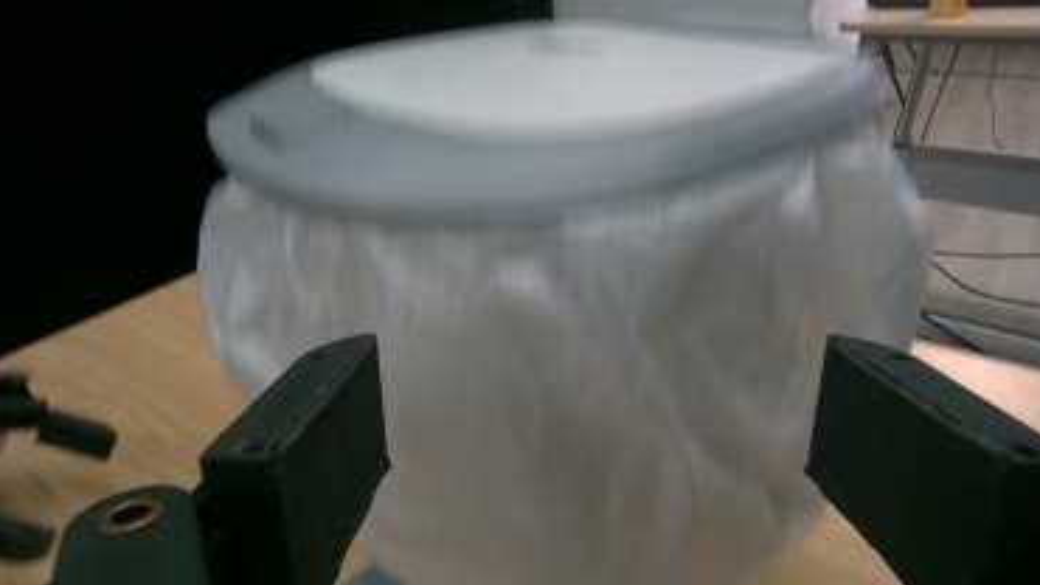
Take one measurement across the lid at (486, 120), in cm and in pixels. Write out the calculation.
Real span: about 18.7 cm
Endpoints: (221, 156), (870, 69)
Span in pixels = sqrt((870 - 221)^2 + (156 - 69)^2) = 655 px
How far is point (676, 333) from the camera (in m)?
0.145
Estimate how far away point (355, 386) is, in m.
0.083
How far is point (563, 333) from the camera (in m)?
0.133
